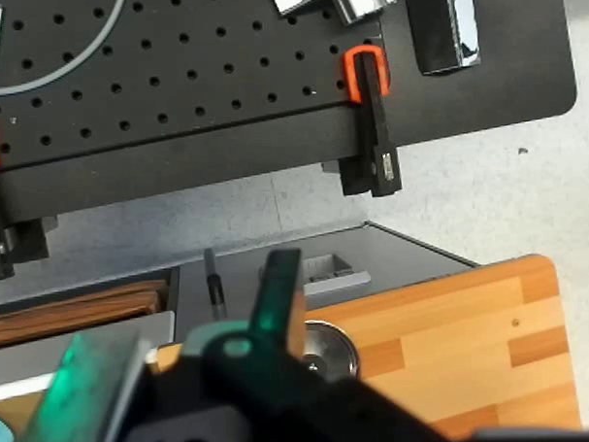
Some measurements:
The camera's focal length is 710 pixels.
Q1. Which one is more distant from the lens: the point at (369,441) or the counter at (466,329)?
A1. the counter at (466,329)

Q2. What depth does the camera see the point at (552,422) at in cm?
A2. about 70.7cm

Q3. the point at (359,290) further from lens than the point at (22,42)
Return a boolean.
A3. true

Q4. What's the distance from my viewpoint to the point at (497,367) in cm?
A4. about 69.8cm

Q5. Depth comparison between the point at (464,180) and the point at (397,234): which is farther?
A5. the point at (464,180)

